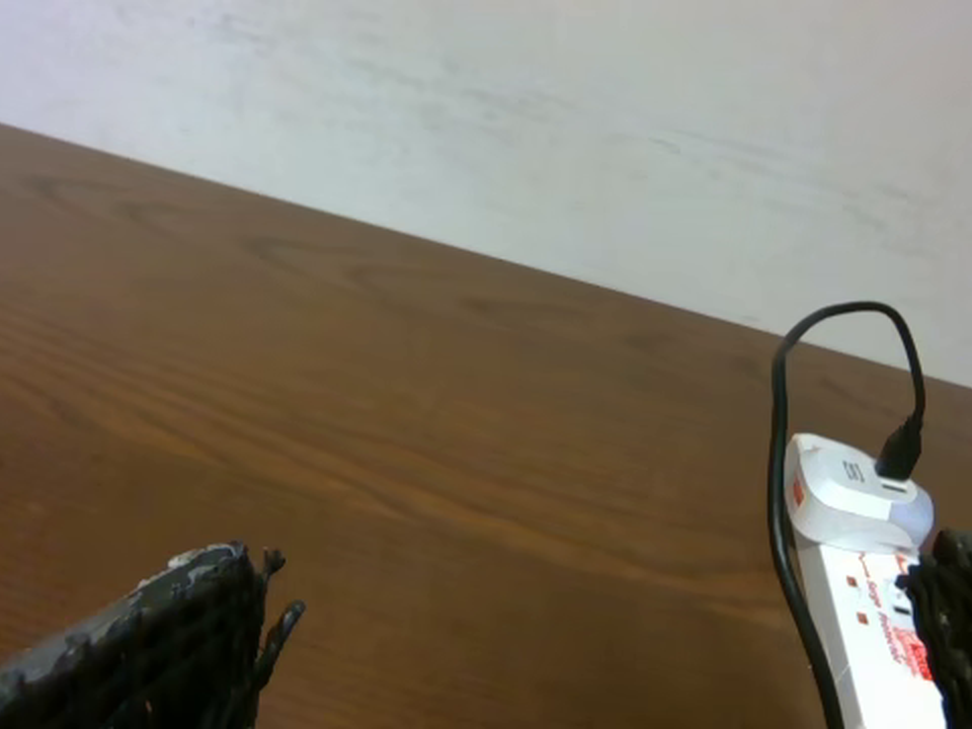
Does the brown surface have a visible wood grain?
Yes, the brown surface shows a visible wood grain.
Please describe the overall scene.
A brown wood-grained surface meets a pale, lightly marked wall. A white power strip with red printing lies at the lower right, with a black cable looping above it. Dark, rough-textured gripper fingers are visible at the lower left and right edges.
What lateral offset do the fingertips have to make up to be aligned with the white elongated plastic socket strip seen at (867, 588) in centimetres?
13.9 cm right.
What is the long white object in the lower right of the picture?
It appears to be a white power strip with red printing on it.
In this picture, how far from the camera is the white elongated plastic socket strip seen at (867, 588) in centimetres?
31.6 cm.
